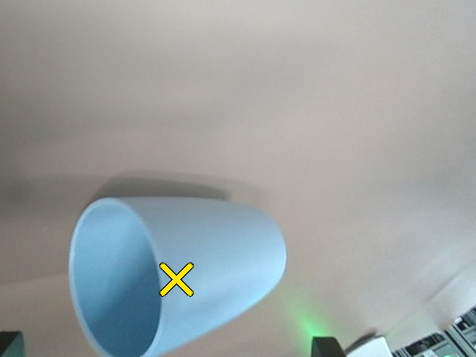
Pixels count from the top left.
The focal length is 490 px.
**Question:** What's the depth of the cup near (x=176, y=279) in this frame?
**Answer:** 19.9 centimeters

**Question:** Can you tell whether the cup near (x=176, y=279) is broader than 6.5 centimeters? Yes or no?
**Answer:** Yes

